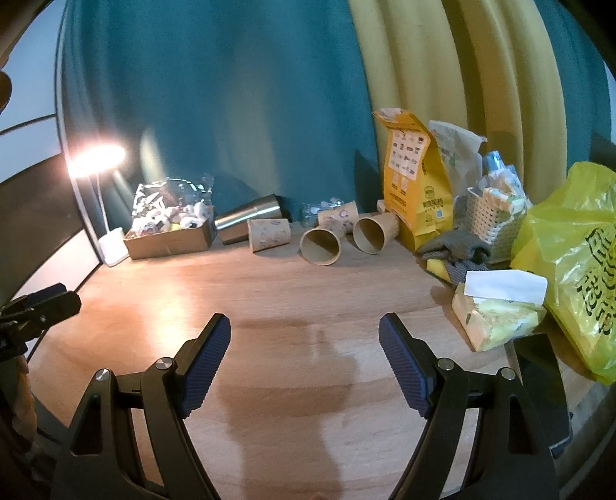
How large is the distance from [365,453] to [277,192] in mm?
547

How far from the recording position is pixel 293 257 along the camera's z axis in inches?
18.17

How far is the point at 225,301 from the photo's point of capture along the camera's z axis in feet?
1.198

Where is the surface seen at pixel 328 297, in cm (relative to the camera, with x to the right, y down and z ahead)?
(3.4, 6.7, 35.2)

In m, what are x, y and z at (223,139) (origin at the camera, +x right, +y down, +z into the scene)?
(-0.194, -0.270, 0.493)

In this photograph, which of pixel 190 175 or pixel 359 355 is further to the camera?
pixel 190 175

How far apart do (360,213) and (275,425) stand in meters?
0.521

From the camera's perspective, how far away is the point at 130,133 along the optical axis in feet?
1.417

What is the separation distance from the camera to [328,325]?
30.4 centimetres

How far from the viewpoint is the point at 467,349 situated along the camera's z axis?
225 millimetres

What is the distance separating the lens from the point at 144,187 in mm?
501

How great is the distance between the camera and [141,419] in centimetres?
18.1

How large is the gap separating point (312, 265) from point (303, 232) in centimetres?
13.7

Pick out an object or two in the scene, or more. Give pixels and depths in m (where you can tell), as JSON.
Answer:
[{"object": "tissue pack", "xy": [497, 312], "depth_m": 0.205}, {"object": "steel tumbler", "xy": [247, 215], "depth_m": 0.507}, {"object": "yellow plastic bag", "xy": [578, 262]}, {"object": "white basket", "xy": [497, 223], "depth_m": 0.293}, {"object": "dark phone", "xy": [539, 381]}, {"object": "yellow pouch", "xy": [416, 185], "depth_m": 0.351}]

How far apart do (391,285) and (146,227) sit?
1.769 feet

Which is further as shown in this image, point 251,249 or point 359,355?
point 251,249

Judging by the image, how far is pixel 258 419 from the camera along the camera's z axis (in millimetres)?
198

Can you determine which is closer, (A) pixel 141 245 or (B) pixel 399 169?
(B) pixel 399 169
